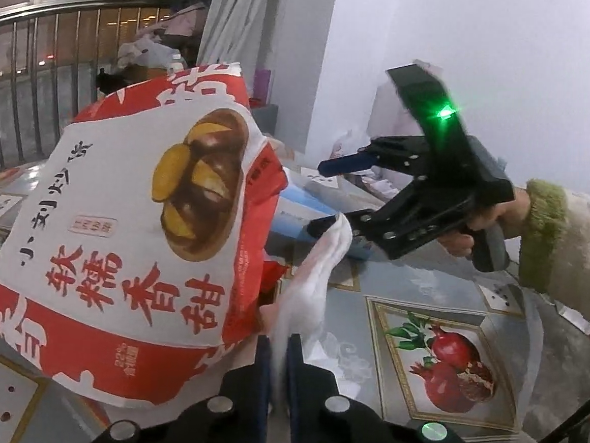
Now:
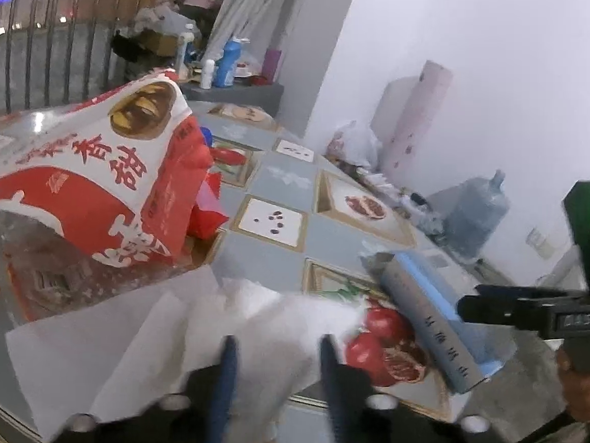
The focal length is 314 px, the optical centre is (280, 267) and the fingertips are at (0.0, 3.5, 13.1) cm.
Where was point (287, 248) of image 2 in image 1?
[345, 289]
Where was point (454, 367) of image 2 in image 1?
[514, 376]
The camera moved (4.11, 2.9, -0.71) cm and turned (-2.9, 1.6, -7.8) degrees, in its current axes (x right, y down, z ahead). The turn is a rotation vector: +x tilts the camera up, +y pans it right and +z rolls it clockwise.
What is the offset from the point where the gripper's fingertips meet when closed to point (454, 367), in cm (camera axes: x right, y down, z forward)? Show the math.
In image 1: (514, 376)
Lens distortion: too large to triangulate
Estimated depth: about 20.4 cm
Right of the camera: about 13.3 cm
Down from the camera: about 7.6 cm
Offset = (right, down, depth) - fingertips = (13.3, 7.6, 20.4) - (0.0, 3.5, 13.1) = (13.3, 4.1, 7.3) cm
Between the fingers? no
